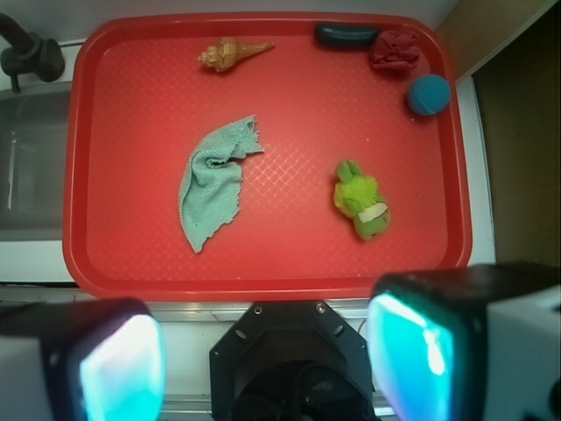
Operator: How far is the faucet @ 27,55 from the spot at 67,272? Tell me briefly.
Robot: Measured point to point, the faucet @ 27,55 and the spot at 67,272 are 22.4 cm apart.
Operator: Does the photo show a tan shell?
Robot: yes
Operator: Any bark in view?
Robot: no
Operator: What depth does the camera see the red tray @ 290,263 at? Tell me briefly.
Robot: The z-distance from the camera to the red tray @ 290,263 is 28.5 cm.
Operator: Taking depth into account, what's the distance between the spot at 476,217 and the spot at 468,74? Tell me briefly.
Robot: Measured point to point, the spot at 476,217 and the spot at 468,74 are 15.4 cm apart.
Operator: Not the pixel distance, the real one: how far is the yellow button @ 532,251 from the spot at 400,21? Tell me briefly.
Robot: This image doesn't seem to have a yellow button in it.
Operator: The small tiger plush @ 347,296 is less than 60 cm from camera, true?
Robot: I can't see the small tiger plush here.
